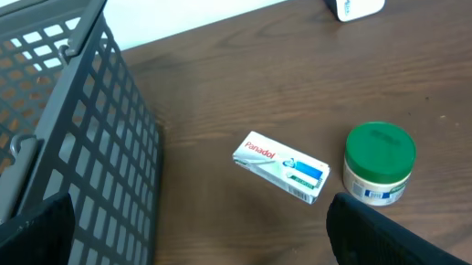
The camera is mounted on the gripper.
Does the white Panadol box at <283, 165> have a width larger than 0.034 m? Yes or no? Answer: yes
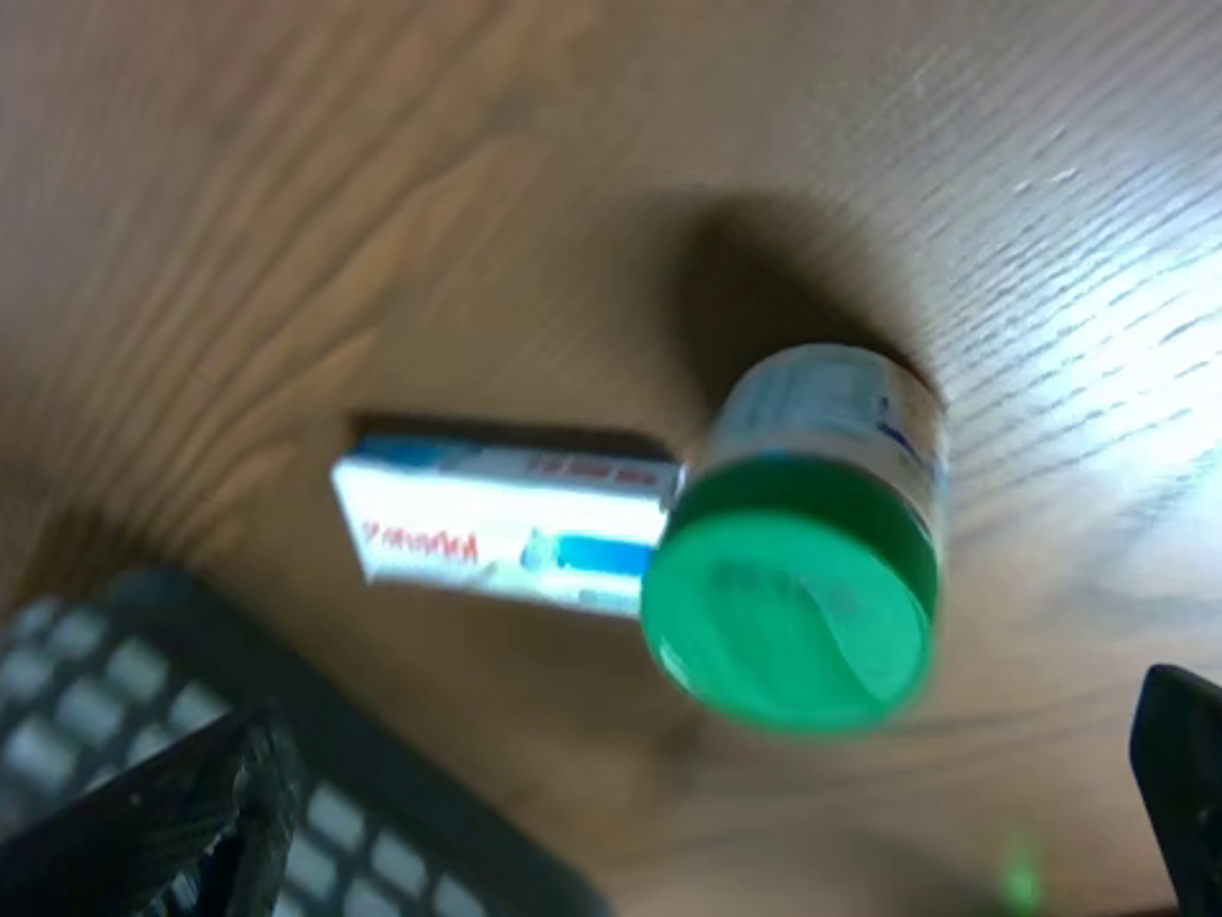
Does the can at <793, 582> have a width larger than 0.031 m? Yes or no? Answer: yes
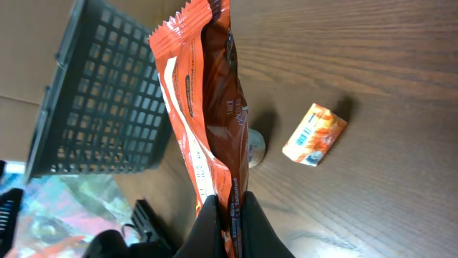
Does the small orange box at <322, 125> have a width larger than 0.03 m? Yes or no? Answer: yes
